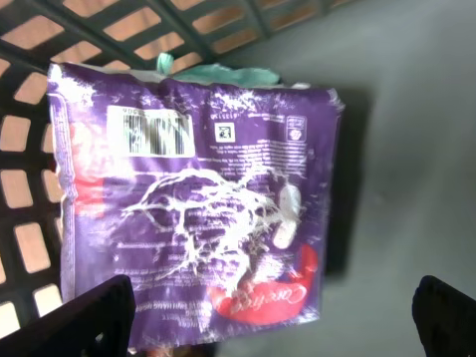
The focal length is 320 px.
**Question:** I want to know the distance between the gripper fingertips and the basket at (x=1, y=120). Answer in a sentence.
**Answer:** The gap from the gripper tips to the basket at (x=1, y=120) is around 0.166 meters.

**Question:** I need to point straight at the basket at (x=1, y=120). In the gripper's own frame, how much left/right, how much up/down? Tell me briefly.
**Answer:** Move 0.137 meters to the left and 0.028 meters up.

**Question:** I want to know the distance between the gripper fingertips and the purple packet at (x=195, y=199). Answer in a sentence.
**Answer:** The gap from the gripper tips to the purple packet at (x=195, y=199) is around 0.058 meters.

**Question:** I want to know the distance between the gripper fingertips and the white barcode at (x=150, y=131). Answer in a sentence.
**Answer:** The gap from the gripper tips to the white barcode at (x=150, y=131) is around 0.078 meters.

